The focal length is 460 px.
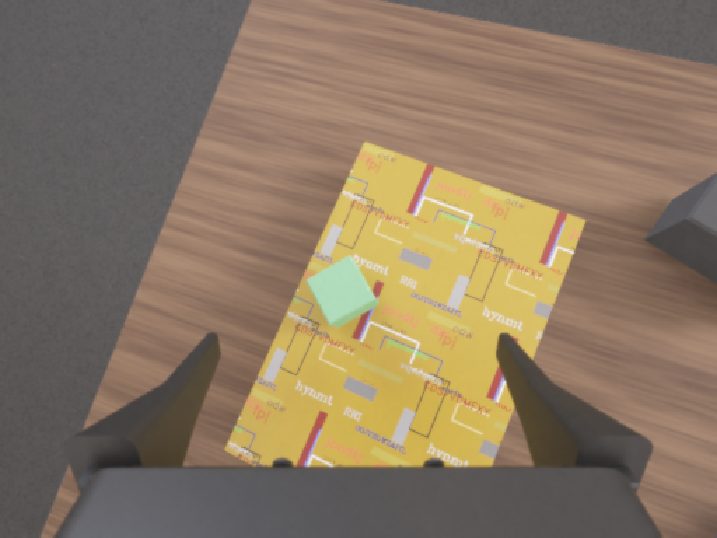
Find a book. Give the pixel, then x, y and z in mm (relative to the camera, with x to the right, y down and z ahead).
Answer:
[420, 328], at (30, 29, 224)

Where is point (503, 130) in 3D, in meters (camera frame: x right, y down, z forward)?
(0.085, -0.081, 0.270)

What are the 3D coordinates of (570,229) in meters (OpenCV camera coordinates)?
(0.103, -0.019, 0.223)

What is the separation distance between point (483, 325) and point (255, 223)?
14.6cm

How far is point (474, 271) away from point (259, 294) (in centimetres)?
12.4

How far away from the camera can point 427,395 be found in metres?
0.218

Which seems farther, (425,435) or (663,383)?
(663,383)

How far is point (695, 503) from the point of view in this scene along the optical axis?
22.4 centimetres

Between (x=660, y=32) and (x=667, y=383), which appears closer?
(x=667, y=383)

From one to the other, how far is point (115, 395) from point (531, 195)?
268 mm

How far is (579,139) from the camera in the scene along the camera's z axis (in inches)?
10.38

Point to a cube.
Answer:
[342,292]

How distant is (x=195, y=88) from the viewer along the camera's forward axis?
1.380 meters

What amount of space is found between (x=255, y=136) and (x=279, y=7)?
91 mm

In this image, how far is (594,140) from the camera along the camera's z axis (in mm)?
262

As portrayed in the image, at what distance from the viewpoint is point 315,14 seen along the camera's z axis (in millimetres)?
300

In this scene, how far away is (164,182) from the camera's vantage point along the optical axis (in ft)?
4.385

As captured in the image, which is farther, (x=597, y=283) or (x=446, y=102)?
(x=446, y=102)

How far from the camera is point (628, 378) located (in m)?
0.238
